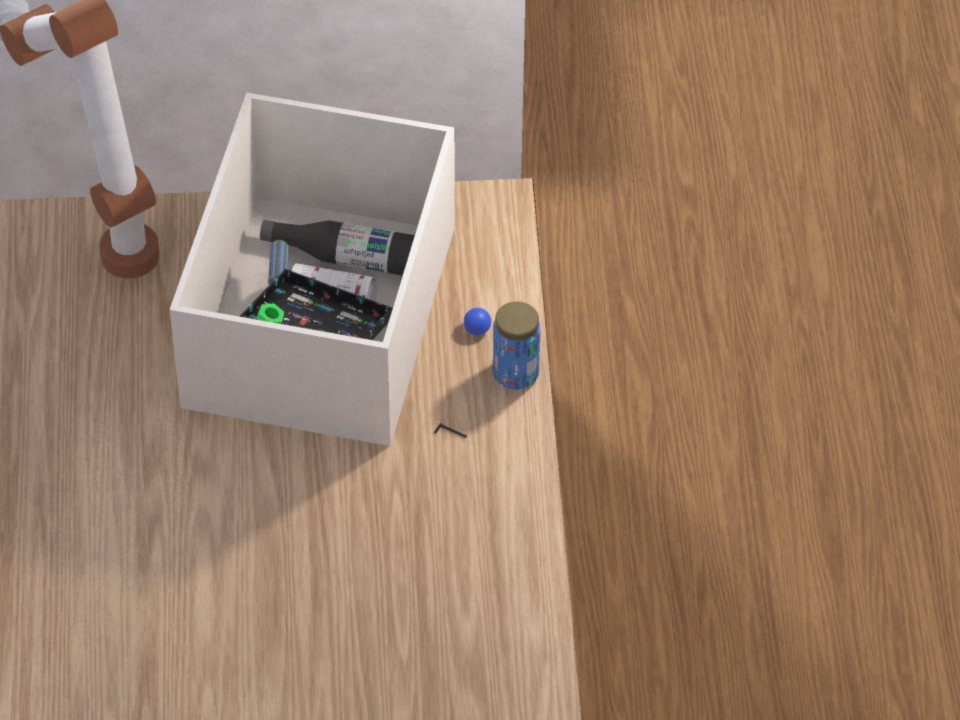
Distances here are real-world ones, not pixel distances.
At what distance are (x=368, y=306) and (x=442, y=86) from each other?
69.0cm

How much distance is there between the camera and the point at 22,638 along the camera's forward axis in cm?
442.6

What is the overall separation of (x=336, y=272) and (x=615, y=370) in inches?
46.43

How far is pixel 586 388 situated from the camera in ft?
18.984

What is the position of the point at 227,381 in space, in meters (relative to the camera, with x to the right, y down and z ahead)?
(-0.345, 0.029, 4.585)

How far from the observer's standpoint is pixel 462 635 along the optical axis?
14.542 feet

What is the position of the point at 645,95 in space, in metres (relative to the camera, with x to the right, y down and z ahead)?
(0.306, -0.489, 6.201)

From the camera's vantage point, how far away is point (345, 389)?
4.539 meters

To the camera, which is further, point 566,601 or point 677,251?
point 677,251

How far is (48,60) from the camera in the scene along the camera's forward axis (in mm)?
5151

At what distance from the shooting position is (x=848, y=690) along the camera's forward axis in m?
5.416

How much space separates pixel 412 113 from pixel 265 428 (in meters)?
0.839

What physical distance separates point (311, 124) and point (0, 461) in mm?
645

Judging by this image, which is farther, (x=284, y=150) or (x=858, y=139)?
(x=858, y=139)

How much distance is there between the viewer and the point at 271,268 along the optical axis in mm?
4715

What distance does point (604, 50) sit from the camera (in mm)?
6269

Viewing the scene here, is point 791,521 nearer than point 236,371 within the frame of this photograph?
No

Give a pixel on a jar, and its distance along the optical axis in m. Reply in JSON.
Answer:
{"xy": [516, 345], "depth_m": 4.594}

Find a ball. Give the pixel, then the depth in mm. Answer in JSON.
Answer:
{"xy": [477, 321], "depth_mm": 4709}
